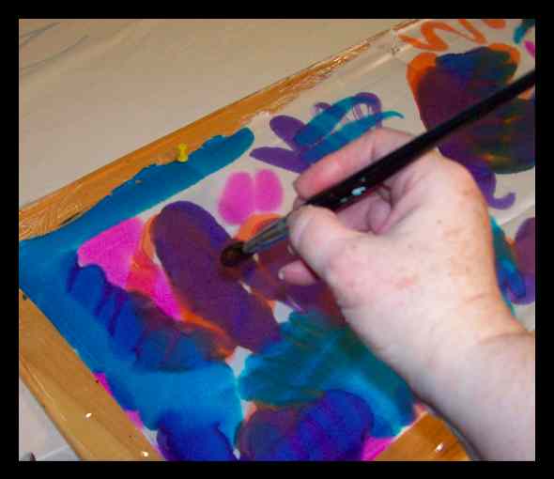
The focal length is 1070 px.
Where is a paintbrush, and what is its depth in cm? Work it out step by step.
Position in the image: (376, 171)
Endpoints: (223, 264), (533, 78)
Size in pixels = sqrt((533 - 223)^2 + (264 - 78)^2) = 362 px
Physical size: about 18.5 cm
Depth = focal length * physical size / size in pixels = 1070 * 18.5 / 362 = 54.7 cm
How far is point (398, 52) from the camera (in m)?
0.800
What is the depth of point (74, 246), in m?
0.666
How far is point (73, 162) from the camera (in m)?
0.720
